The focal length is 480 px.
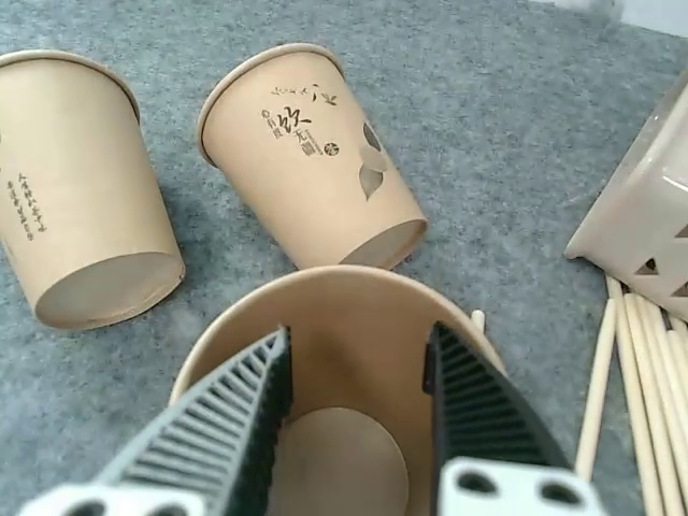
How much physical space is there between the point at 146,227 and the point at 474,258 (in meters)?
0.149

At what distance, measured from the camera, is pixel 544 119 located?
29.4 cm

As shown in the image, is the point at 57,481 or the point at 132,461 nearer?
the point at 132,461

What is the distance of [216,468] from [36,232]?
0.399 feet

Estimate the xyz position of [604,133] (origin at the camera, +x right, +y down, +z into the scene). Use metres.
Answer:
(0.157, -0.075, 0.291)

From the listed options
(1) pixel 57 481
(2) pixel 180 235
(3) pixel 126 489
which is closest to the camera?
(3) pixel 126 489

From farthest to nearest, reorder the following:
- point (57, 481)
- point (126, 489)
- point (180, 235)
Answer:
1. point (180, 235)
2. point (57, 481)
3. point (126, 489)

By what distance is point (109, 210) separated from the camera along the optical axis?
0.169m

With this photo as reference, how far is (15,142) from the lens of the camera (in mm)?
168

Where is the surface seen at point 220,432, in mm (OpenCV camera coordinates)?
(-22, 31, 88)

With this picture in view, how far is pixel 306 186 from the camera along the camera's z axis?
0.176 meters

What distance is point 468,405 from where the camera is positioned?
0.308ft

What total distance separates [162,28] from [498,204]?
236 millimetres

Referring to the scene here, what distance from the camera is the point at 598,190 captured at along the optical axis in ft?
0.875

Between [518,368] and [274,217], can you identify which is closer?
[274,217]

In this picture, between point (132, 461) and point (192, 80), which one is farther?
point (192, 80)

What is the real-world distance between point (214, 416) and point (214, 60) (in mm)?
263

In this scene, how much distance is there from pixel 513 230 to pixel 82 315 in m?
0.201

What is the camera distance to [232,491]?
0.250ft

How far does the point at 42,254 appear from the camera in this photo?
0.159 m

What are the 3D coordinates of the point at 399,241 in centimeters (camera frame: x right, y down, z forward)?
(2.3, -0.7, 19.4)

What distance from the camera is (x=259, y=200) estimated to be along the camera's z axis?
18.6cm

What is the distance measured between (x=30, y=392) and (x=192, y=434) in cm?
14.0
